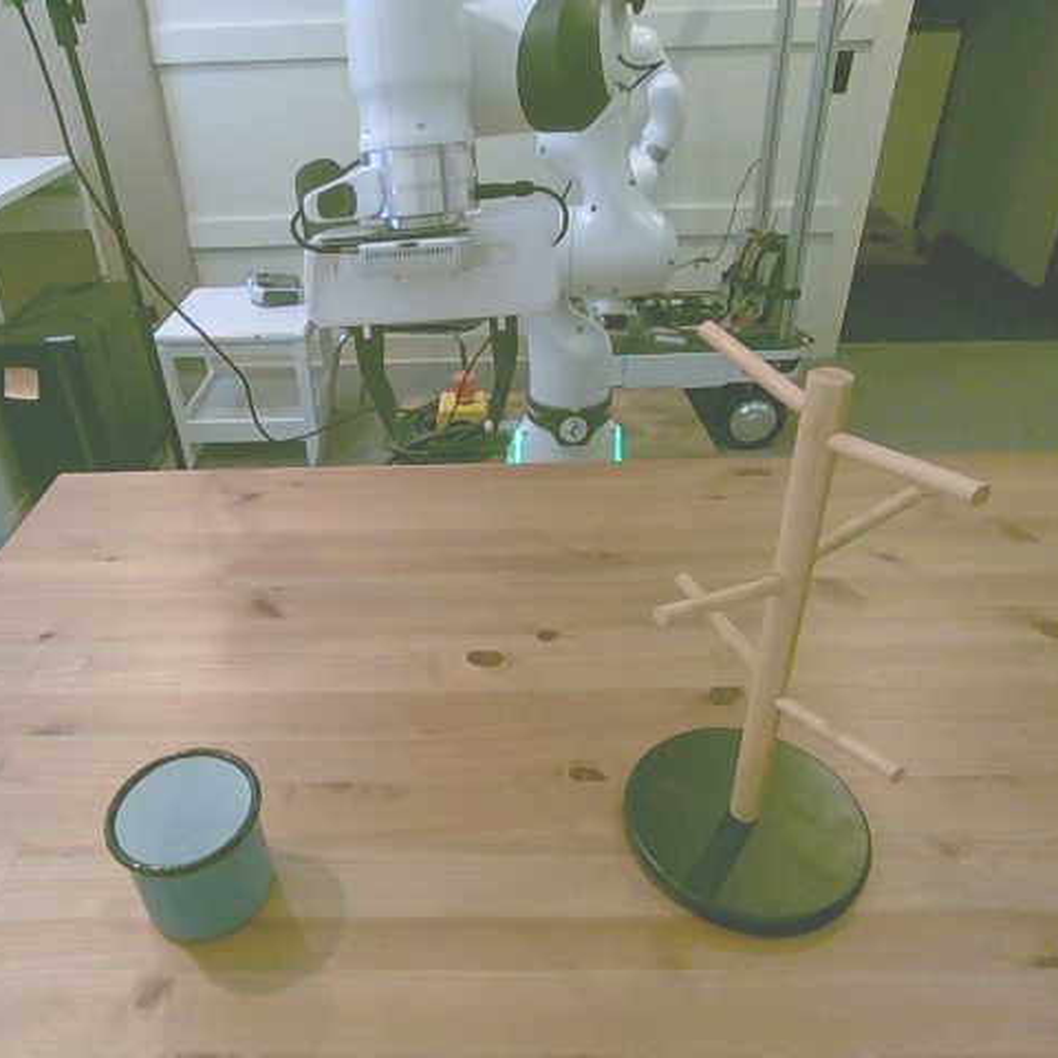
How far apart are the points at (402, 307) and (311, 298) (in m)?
0.073
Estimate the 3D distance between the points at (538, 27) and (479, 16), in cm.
5.2
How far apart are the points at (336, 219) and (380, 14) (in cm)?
13.7
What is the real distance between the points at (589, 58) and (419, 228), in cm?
17.0
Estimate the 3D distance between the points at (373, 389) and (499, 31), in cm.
28.0
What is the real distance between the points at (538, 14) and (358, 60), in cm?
13.7
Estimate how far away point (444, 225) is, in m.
0.636
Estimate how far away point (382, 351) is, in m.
0.697
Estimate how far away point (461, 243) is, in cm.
64.6
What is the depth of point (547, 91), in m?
0.623
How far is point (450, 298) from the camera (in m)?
0.661
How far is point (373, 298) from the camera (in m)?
0.671
